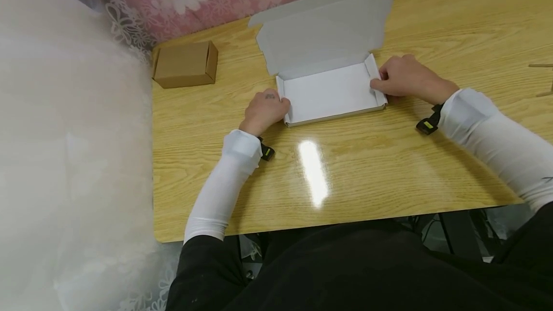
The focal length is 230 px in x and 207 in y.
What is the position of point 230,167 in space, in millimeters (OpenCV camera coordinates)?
(-79, 23, 398)

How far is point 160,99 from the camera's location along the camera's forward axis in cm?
61.1

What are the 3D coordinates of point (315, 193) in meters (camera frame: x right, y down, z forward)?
(0.078, 0.085, 0.469)

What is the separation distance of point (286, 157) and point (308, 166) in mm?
51

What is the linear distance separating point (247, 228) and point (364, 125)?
0.338 meters

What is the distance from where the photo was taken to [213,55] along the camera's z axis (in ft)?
1.892

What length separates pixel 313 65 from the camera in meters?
0.515

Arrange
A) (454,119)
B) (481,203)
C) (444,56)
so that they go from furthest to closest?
(444,56)
(481,203)
(454,119)

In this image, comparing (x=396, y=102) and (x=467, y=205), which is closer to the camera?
(x=467, y=205)

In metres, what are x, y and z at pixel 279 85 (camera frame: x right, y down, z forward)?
(0.007, -0.174, 0.521)

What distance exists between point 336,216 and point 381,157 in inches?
6.13

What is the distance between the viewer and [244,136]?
1.329ft

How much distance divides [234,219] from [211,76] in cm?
38.7

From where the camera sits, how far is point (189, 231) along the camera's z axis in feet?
1.265

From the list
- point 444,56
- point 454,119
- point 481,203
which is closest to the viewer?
point 454,119

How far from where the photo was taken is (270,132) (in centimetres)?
52.1

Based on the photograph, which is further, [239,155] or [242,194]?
[242,194]

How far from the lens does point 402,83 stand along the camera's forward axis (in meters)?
0.399

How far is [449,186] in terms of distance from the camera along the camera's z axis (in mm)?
427

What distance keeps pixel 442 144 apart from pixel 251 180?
381mm

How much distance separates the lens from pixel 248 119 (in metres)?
0.438

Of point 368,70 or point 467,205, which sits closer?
point 467,205

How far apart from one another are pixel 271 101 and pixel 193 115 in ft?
0.780
